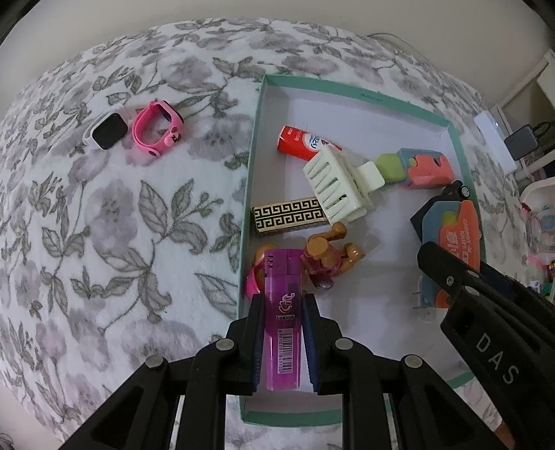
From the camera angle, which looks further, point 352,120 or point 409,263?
point 352,120

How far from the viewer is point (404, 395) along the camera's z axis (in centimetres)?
4.9

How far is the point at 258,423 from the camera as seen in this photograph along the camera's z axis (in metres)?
0.11

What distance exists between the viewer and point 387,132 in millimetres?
218

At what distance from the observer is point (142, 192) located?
18.2 centimetres

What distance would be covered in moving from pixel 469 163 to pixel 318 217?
260mm

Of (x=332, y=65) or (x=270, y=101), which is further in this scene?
(x=332, y=65)

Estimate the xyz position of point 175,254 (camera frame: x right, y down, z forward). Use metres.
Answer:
(-0.082, 0.023, 0.170)

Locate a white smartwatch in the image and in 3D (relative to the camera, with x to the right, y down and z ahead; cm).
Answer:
[107, 131], at (-17.6, -10.1, 17.7)

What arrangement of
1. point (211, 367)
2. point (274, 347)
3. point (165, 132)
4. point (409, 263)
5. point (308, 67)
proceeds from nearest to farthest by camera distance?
1. point (211, 367)
2. point (274, 347)
3. point (409, 263)
4. point (165, 132)
5. point (308, 67)

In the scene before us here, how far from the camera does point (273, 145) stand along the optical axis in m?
0.20

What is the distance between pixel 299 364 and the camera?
0.11 m

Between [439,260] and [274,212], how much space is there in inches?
4.52

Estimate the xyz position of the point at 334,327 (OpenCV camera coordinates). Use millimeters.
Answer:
(24, 44, 89)

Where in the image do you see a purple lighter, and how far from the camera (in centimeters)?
(283,314), 11.3 centimeters

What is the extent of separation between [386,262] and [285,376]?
12.7 cm

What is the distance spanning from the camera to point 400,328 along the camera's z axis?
16.4cm

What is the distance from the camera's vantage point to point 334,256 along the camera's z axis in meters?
0.14

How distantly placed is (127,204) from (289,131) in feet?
0.51

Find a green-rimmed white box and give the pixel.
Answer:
[253, 165]

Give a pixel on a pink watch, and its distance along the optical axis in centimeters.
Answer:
[157, 127], 20.2 centimeters
